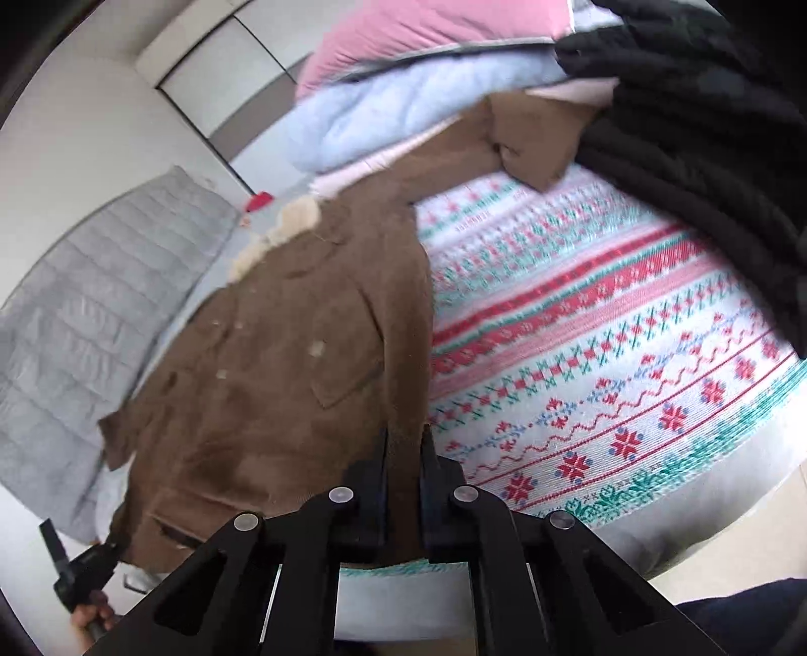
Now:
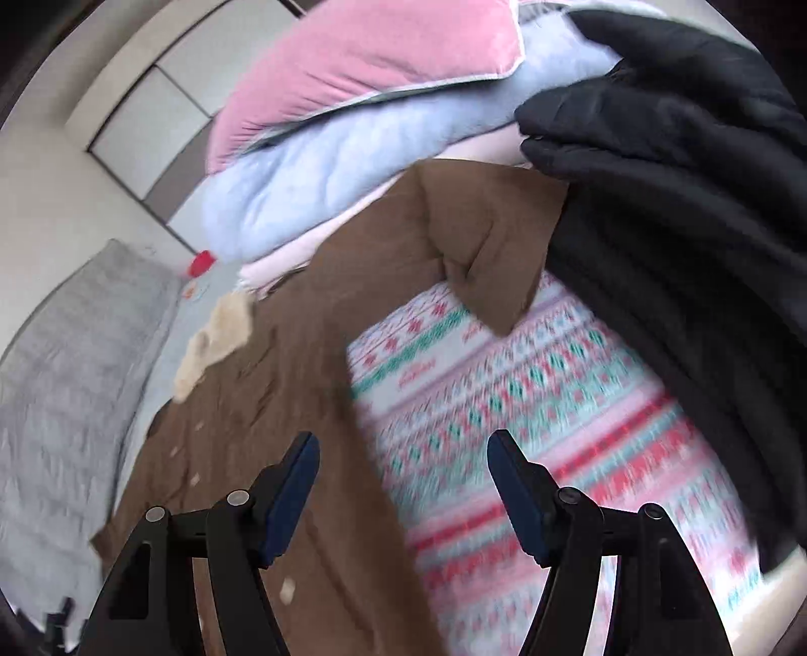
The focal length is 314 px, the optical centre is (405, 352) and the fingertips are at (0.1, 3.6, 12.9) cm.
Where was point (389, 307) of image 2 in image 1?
[453, 185]
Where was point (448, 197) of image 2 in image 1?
[507, 109]
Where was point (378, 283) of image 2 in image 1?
[446, 167]
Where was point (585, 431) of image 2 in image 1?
[610, 241]
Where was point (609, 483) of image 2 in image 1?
[635, 271]
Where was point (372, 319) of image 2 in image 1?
[438, 193]
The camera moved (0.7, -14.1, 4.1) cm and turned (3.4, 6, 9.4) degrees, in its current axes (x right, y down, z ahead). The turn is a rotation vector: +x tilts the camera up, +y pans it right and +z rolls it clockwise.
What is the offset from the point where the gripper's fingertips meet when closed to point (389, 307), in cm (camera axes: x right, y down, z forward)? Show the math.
In image 1: (453, 185)
Lens distortion: too large to triangulate
Depth by eye ≈ 31.8 cm
Right of the camera = (x − centre x) × depth / focal length = (389 − 405) × 31.8 / 314 = -1.6 cm
Down from the camera = (y − centre y) × depth / focal length = (307 − 352) × 31.8 / 314 = -4.6 cm
From the fingertips = (right, down, depth) − fingertips = (-1.6, -4.6, 31.8) − (0.1, 3.6, 12.9) = (-1.7, -8.2, 18.9) cm
Between the fingers? no
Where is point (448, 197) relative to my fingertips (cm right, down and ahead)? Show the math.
In image 1: (507, 109)
Lens distortion: too large to triangulate
Depth by eye ≈ 23.6 cm
Right of the camera ≈ 3.6 cm
Down from the camera ≈ -12.9 cm
From the fingertips = (right, down, depth) − fingertips = (3.6, -12.9, 23.6) − (0.1, 3.6, 12.9) = (3.5, -16.5, 10.7) cm
Between the fingers? no
